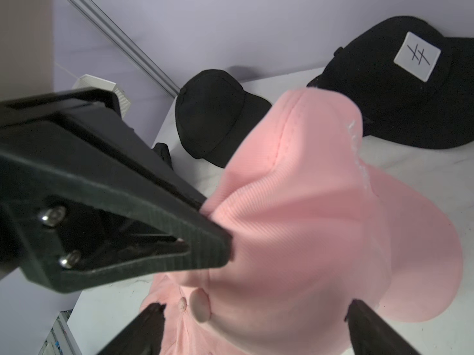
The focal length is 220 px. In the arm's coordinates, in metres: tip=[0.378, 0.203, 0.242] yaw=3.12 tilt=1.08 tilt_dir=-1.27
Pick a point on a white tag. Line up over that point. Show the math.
White tag: pixel (417, 55)
Where the gripper would land: (349, 322)
Gap right in the picture ≈ 0.155 m
Gap up in the picture ≈ 0.281 m
Picture right, in the arm's axes = (cos(yaw), sin(yaw)) = (cos(3.12), sin(3.12)) = (-1.000, 0.022)
Picture up, in the arm's axes = (-sin(yaw), cos(yaw)) = (-0.022, -1.000)
Move = gap right · picture right + gap up · picture up = 0.155 · (-1.000, 0.022) + 0.281 · (-0.022, -1.000) = (-0.161, -0.278) m
Target = tip + move = (0.378, 0.203) + (-0.161, -0.278) = (0.217, -0.075) m
Length of the move = √((-0.161)² + (-0.278)²) = 0.321 m
Lined up before the move (within 0.02 m)? 0.321 ≥ 0.02, so no
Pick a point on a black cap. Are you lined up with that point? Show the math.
Black cap: pixel (219, 112)
Where the gripper would land: (349, 322)
Gap right in the picture ≈ -0.173 m
Gap up in the picture ≈ 0.361 m
Picture right, in the arm's axes = (cos(yaw), sin(yaw)) = (cos(3.12), sin(3.12)) = (-1.000, 0.022)
Picture up, in the arm's axes = (-sin(yaw), cos(yaw)) = (-0.022, -1.000)
Move = gap right · picture right + gap up · picture up = -0.173 · (-1.000, 0.022) + 0.361 · (-0.022, -1.000) = (0.165, -0.365) m
Target = tip + move = (0.378, 0.203) + (0.165, -0.365) = (0.543, -0.162) m
Length of the move = √(0.165² + (-0.365)²) = 0.401 m
Lined up (within 0.02 m)? 0.401 ≥ 0.02, so no
